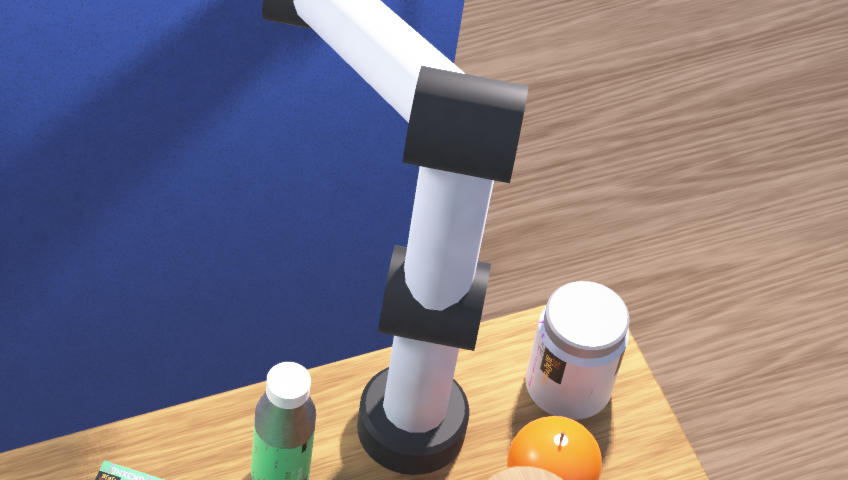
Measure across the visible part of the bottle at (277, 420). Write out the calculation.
Physical size ≈ 4.1 cm
Edge pixels: (255, 419), (314, 424)
Size in pixels = √((314 − 255)² + (424 − 419)²) = 59 px
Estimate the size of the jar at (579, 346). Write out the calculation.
Physical size ≈ 10.7 cm
Edge pixels: (562, 416), (595, 283)
Size in pixels = √((595 − 562)² + (416 − 283)²) = 137 px
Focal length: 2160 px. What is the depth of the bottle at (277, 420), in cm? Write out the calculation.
Depth = focal length × physical size / size in pixels = 2160 × 4.1 / 59 = 150.1 cm
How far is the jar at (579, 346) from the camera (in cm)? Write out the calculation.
Depth = focal length × physical size / size in pixels = 2160 × 10.7 / 137 = 168.7 cm
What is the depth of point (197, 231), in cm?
201.2
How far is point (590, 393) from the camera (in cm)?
160.3
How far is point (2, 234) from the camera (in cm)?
190.5
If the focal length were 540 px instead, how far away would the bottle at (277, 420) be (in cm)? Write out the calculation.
Depth = focal length × physical size / size in pixels = 540 × 4.1 / 59 = 37.5 cm
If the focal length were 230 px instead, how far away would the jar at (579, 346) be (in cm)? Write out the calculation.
Depth = focal length × physical size / size in pixels = 230 × 10.7 / 137 = 18.0 cm
